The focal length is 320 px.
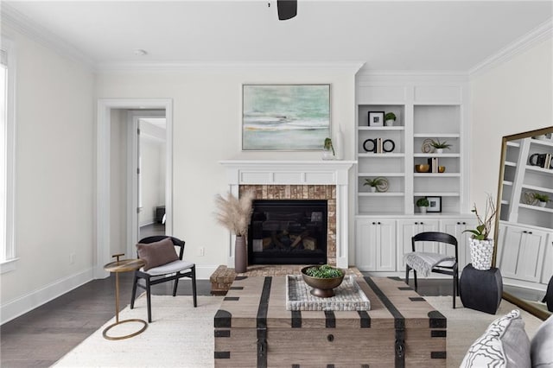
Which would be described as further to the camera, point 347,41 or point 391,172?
point 391,172

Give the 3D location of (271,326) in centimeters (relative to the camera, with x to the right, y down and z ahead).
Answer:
(-3, 84, 190)

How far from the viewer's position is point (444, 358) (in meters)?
1.91

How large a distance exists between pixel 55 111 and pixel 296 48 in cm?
270

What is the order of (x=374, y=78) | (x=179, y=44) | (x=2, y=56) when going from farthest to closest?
(x=374, y=78) → (x=179, y=44) → (x=2, y=56)

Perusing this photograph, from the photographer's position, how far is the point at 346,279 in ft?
8.54

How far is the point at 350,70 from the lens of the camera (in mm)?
4098

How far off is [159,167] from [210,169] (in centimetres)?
439

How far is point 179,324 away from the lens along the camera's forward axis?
280cm

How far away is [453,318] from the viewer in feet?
9.64

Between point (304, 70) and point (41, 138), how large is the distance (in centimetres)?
303

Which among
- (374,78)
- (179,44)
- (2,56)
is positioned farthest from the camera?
(374,78)

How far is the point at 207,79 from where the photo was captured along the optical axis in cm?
414

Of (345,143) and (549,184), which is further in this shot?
(345,143)

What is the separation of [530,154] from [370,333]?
2.70 metres

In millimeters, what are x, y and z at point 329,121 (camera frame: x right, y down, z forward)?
(680, -802, 4117)

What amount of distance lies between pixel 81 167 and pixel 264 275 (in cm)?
255

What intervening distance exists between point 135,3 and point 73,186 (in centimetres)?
218

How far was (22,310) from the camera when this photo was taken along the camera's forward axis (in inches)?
118

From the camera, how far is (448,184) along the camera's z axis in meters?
4.60

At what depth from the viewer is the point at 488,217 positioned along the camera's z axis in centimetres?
399

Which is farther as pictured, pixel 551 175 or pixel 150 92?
pixel 150 92

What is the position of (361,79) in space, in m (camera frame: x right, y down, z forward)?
(1.16, -1.43, 4.39)
